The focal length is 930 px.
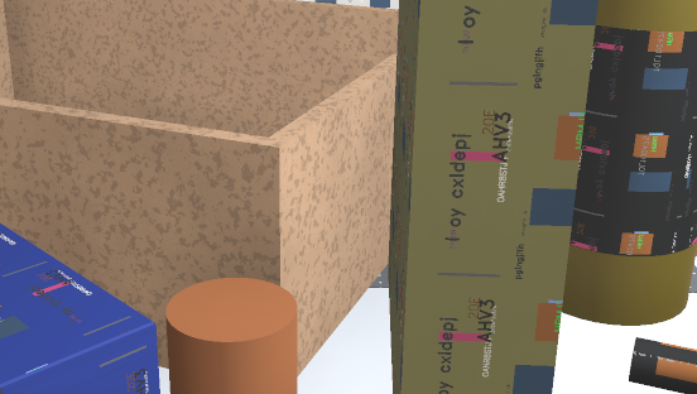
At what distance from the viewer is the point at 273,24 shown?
0.682 metres

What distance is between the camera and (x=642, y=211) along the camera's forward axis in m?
0.467

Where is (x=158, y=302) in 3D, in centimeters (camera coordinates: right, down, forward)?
(-8.8, 4.9, 43.0)

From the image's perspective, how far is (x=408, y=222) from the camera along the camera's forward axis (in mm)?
332

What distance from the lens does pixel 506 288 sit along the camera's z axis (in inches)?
13.17

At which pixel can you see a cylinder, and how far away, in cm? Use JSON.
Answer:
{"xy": [232, 373], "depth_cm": 35.8}

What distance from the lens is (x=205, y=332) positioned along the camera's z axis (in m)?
0.359

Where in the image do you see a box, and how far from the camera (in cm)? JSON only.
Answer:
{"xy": [4, 364], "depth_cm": 30.4}

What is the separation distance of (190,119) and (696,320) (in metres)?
0.411

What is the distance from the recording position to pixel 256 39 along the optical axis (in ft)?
2.268

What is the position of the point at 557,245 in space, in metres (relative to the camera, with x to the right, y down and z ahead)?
(0.073, 0.017, 0.328)

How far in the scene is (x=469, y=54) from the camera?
0.303 m

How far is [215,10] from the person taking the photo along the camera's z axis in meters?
0.696
